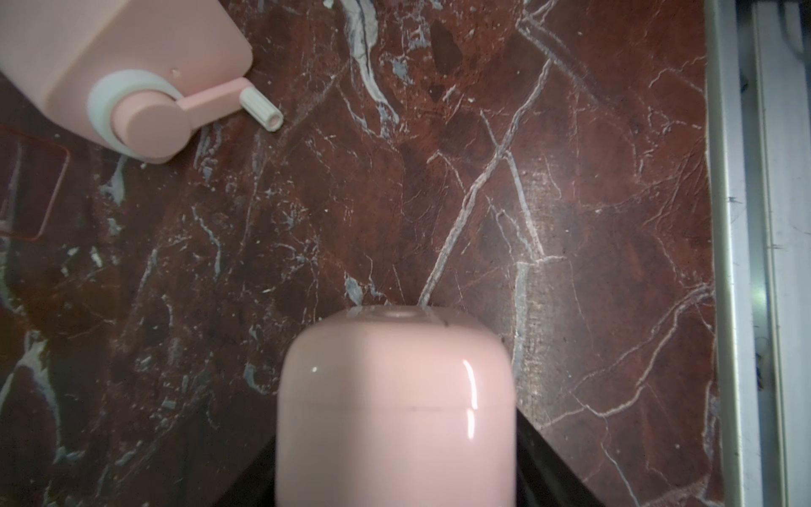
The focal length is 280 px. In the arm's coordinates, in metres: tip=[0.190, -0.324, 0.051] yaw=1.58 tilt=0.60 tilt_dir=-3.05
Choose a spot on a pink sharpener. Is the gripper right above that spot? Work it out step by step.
Pink sharpener: pixel (395, 417)
Going straight down, the gripper lands at: (405, 412)
Error right in the image ≈ 0.000 m
Error up in the image ≈ 0.013 m
Image right, in the arm's axes = (cos(yaw), sin(yaw)) = (cos(1.58), sin(1.58)) = (-0.009, 1.000)
Image up, in the arm's axes = (-sin(yaw), cos(yaw)) = (-1.000, -0.009)
Move = error right × image right + error up × image up = 0.000 × (-0.009, 1.000) + 0.013 × (-1.000, -0.009) = (-0.013, 0.000) m
New position = tip + move = (0.190, -0.324) + (-0.013, 0.000) = (0.177, -0.324) m
Distance to move = √((-0.013)² + 0.000²) = 0.013 m
Lined up (within 0.02 m)? 0.013 < 0.02, so yes
